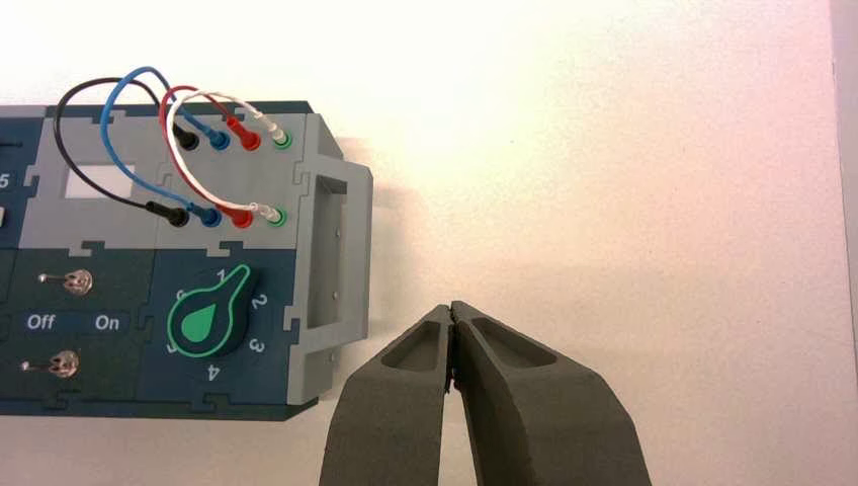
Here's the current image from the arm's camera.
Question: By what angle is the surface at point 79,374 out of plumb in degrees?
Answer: 87

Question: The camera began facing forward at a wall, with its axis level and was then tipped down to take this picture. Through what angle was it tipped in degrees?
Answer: 79

